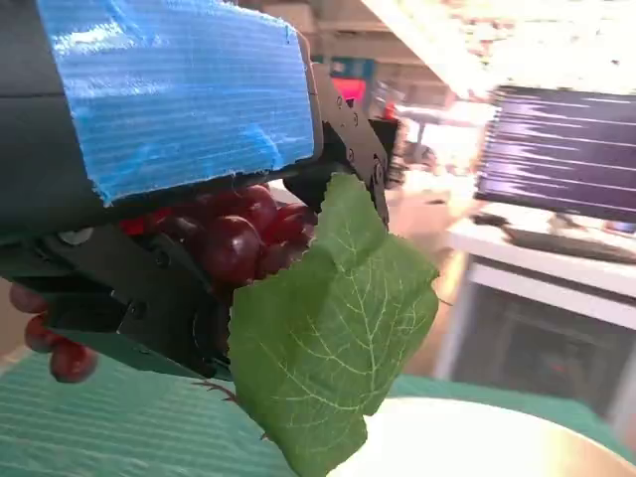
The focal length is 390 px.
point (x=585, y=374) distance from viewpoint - 4.4 feet
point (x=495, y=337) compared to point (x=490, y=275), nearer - point (x=490, y=275)
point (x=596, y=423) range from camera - 1.4 feet
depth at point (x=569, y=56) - 12.7 feet
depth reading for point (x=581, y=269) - 3.5 feet
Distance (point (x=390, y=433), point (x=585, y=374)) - 4.6 feet
